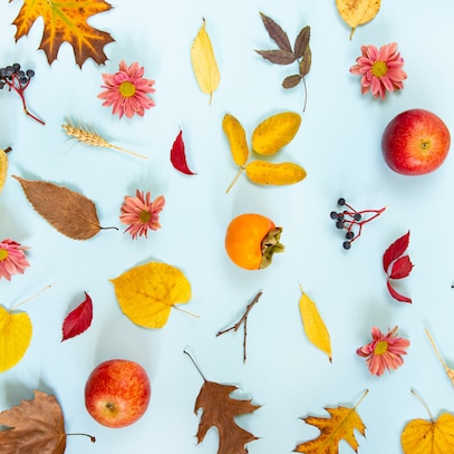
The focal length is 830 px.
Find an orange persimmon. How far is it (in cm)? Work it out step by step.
Pixel: (252, 241)
Edges: (227, 248), (281, 233)
Apparent size = sqrt((281 - 227)**2 + (248 - 233)**2) = 56 px
Actual size ~ 5.4 cm
Depth = focal length * actual size / apparent size = 830 * 5.4 / 56 = 80.0 cm
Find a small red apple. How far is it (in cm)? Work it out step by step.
Pixel: (415, 142)
Edges: (384, 160), (446, 125)
Apparent size = sqrt((446 - 384)**2 + (160 - 125)**2) = 71 px
Actual size ~ 6.8 cm
Depth = focal length * actual size / apparent size = 830 * 6.8 / 71 = 79.5 cm
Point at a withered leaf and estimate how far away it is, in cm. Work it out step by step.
Pixel: (63, 209)
Edges: (12, 175), (98, 231)
Apparent size = sqrt((98 - 12)**2 + (231 - 175)**2) = 103 px
Actual size ~ 10.1 cm
Depth = focal length * actual size / apparent size = 830 * 10.1 / 103 = 81.4 cm
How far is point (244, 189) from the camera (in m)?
0.832
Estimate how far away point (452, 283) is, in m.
0.830
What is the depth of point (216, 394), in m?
0.819
